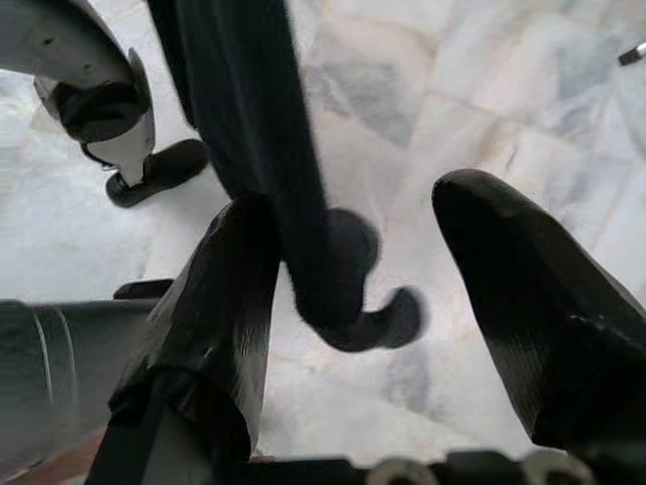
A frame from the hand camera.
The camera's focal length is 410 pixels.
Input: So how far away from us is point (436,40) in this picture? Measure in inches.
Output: 32.1 in
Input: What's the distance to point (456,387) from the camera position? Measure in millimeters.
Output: 703 mm
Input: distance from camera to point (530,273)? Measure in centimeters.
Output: 6.5 cm
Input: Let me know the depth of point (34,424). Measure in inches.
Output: 7.4 in
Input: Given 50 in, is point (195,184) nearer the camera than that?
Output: yes
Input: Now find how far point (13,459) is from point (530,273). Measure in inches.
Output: 9.2 in
